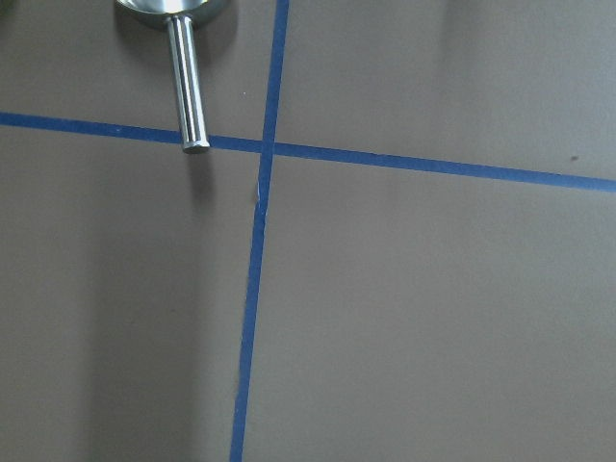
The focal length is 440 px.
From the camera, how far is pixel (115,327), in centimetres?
Roughly 35.7 cm
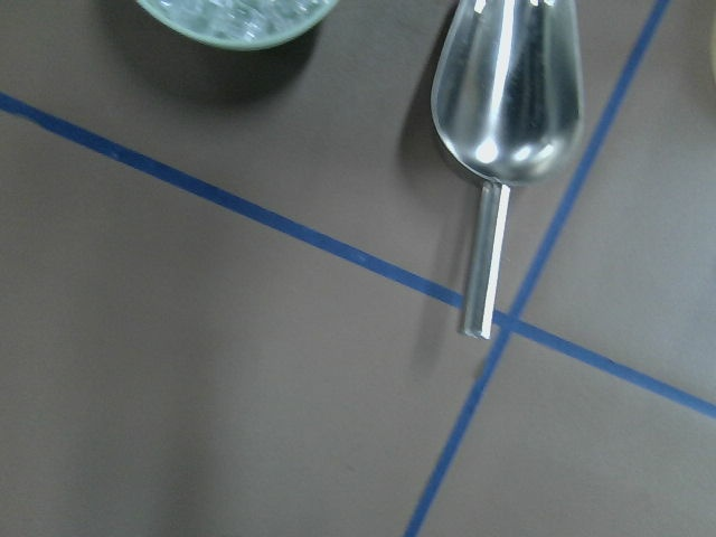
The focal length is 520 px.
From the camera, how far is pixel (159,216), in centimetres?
Roughly 33.2 cm
